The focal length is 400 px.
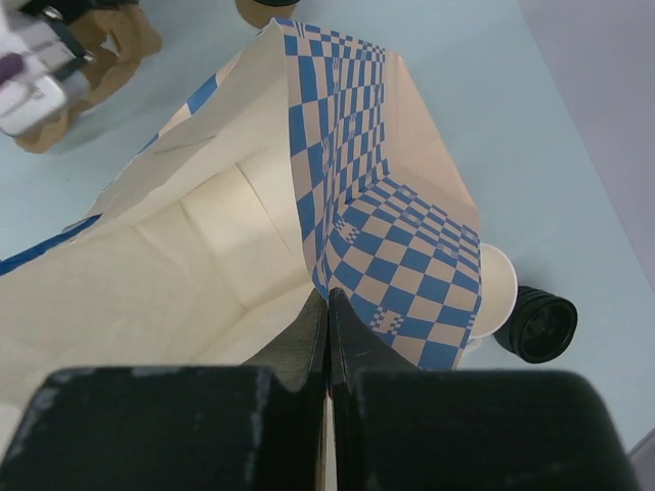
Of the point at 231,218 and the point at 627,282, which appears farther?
the point at 627,282

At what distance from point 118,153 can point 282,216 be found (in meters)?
0.190

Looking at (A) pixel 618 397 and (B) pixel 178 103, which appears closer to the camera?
(B) pixel 178 103

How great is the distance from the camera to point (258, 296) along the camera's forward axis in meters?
0.445

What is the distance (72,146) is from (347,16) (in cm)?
34.7

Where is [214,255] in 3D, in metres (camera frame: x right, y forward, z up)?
(-0.127, 0.433, -0.007)

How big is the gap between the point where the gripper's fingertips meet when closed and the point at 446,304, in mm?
70

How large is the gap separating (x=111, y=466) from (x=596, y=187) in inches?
27.23

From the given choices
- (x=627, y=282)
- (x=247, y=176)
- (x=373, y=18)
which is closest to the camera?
(x=247, y=176)

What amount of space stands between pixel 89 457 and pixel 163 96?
1.563 ft

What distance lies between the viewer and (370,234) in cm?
20.8

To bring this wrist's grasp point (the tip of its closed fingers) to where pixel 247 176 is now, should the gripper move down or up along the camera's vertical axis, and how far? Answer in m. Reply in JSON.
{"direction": "up", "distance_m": 0.094}

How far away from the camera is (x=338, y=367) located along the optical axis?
0.254 ft

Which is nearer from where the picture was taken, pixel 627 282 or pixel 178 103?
pixel 178 103

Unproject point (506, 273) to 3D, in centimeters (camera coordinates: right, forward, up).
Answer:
(16.7, 38.4, -2.4)

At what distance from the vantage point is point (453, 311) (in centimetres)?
18.9

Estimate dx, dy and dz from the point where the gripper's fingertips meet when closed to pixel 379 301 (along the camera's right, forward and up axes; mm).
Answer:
(22, 27, -6)

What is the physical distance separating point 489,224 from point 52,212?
52.2 cm

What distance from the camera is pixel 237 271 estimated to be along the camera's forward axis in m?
0.441

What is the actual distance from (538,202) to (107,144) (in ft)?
1.800

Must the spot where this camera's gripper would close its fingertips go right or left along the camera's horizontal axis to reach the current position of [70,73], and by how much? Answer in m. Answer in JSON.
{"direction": "left", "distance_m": 0.120}

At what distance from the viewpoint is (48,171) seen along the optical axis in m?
0.413

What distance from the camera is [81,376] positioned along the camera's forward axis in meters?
0.034

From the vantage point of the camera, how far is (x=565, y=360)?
22.86 inches

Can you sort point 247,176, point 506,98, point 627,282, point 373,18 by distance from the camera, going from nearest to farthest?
1. point 247,176
2. point 373,18
3. point 506,98
4. point 627,282

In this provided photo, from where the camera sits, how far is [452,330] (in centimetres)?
18.1

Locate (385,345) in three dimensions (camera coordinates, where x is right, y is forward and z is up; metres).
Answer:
(0.012, 0.090, -0.022)
